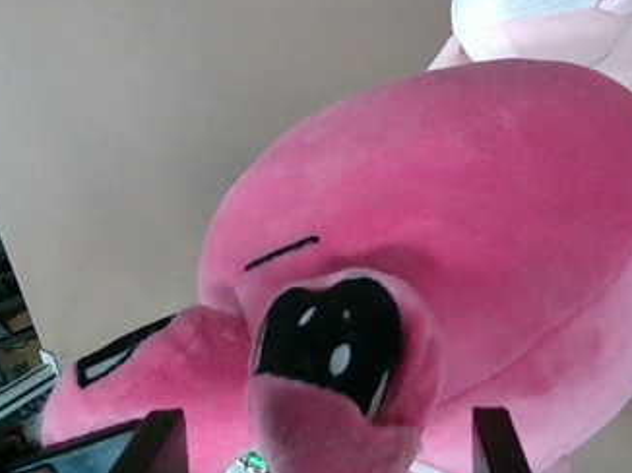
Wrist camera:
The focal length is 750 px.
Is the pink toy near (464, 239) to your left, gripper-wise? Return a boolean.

False

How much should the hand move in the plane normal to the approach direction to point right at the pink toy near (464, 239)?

The gripper should go 1.4 inches to the right and 1.4 inches up.

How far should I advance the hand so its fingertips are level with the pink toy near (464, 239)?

It's 1.7 inches.

